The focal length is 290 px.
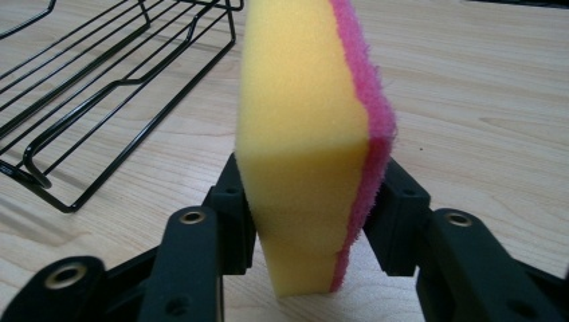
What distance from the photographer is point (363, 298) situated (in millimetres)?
135

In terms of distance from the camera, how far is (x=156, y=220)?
16.7 centimetres

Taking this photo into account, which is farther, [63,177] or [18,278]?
[63,177]

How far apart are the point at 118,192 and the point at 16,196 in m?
0.067

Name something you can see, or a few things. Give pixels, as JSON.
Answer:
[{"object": "yellow-pink sponge", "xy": [309, 141]}]

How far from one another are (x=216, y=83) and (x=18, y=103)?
16.9cm

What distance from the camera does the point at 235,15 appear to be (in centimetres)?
31.4

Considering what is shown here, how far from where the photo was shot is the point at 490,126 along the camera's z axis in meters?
0.193

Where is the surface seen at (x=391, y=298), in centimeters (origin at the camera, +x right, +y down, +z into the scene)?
(5.0, 6.4, 13.4)

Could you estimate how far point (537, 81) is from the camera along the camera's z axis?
21.7cm

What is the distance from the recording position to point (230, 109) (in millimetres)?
220

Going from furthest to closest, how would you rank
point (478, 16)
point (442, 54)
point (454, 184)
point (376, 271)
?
point (478, 16) > point (442, 54) > point (454, 184) > point (376, 271)

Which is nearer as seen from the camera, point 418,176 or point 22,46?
point 418,176

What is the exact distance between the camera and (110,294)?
0.060 metres

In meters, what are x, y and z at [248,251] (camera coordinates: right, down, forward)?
(-0.010, 0.025, 0.081)

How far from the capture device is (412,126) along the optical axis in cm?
19.7

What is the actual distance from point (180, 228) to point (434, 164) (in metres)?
0.160

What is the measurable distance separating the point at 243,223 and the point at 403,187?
44 mm
